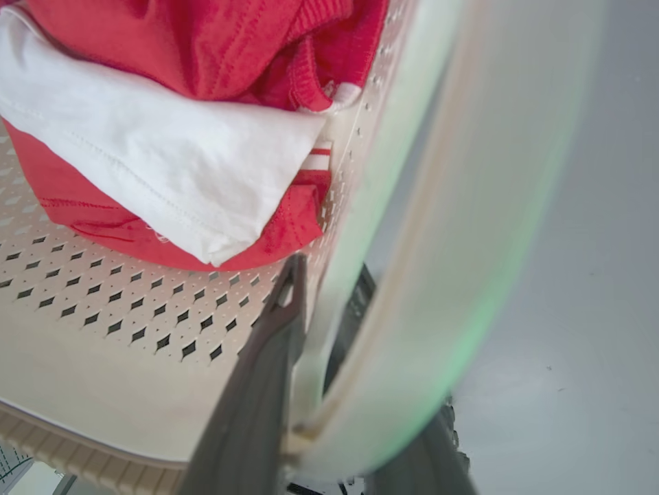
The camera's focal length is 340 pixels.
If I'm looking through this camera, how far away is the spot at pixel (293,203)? 9.5 in
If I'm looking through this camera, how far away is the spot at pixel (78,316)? 8.2 in
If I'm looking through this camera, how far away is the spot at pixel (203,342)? 8.4 in
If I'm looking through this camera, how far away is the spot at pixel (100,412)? 6.6 in
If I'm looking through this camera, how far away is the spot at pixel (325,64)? 8.5 in
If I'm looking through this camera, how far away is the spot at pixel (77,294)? 8.6 in
